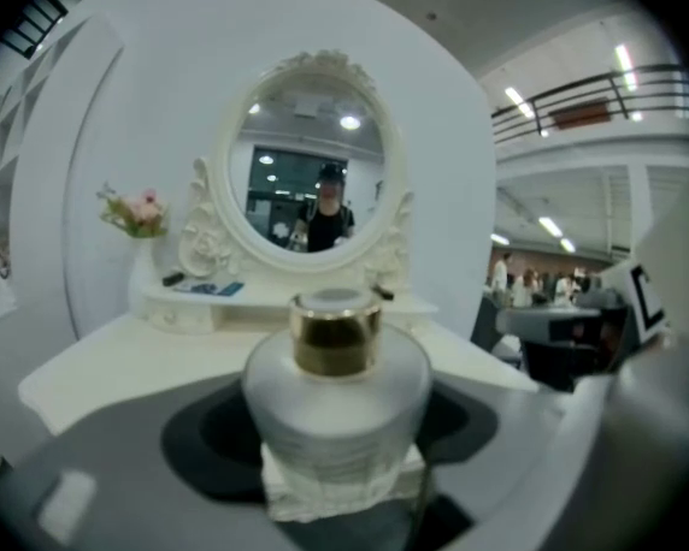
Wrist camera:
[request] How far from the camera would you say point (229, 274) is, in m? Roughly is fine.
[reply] Point (229, 274) sits about 0.42 m away.
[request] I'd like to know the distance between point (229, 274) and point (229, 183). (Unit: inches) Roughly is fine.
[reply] 9 in
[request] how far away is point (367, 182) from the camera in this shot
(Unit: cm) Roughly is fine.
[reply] About 51 cm from the camera.
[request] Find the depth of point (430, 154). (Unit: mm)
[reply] It's 566 mm away.
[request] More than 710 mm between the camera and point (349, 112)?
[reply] No
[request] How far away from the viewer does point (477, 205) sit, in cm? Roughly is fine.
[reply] Somewhere near 69 cm.
